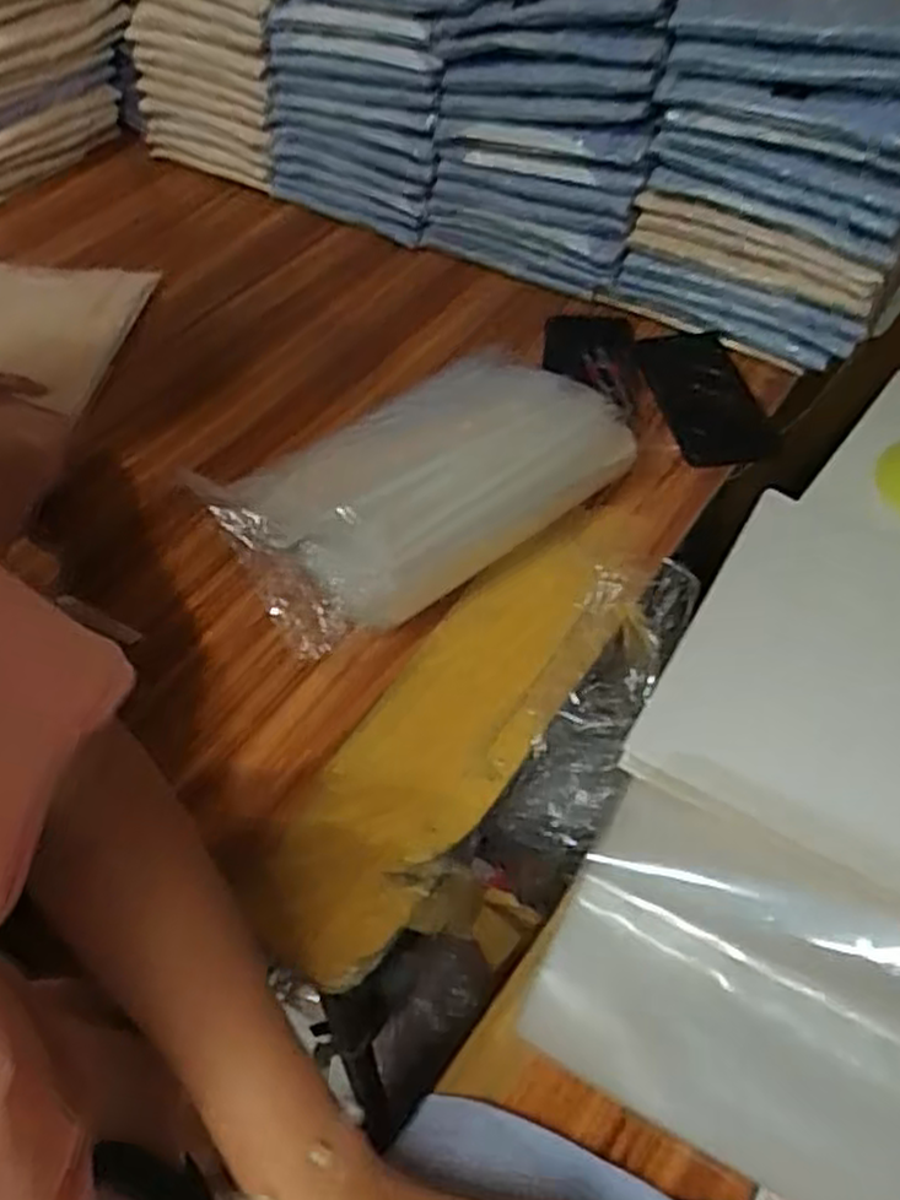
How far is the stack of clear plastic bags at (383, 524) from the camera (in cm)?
66.8
